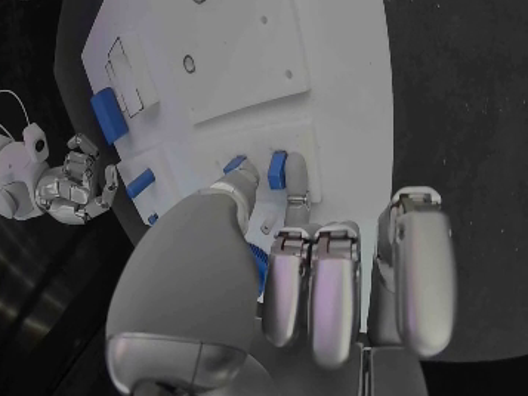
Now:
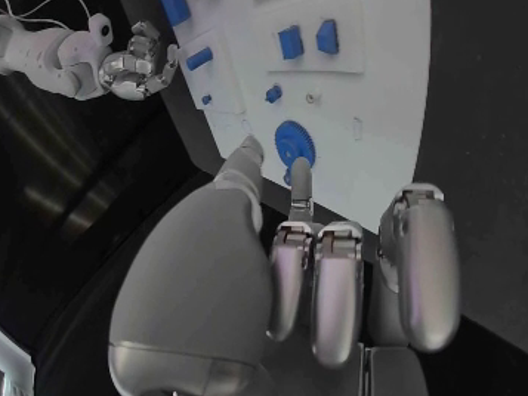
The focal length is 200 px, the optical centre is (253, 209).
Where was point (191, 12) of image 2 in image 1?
[129, 128]
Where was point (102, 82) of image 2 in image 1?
[39, 203]
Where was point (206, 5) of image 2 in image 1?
[143, 124]
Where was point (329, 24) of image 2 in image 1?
[279, 155]
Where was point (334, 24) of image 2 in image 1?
[286, 155]
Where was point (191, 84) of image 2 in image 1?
[136, 203]
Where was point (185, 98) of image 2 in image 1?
[132, 212]
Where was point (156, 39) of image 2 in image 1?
[93, 155]
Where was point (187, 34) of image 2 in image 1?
[127, 149]
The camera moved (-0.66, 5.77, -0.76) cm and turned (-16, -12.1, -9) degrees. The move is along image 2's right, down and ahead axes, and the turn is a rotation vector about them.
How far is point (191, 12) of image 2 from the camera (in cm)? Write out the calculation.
Match in image 1: (129, 128)
Lens distortion: too large to triangulate
Depth: about 24.1 cm
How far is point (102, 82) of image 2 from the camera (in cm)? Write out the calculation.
Match in image 1: (39, 203)
Lens distortion: too large to triangulate
Depth: about 25.5 cm
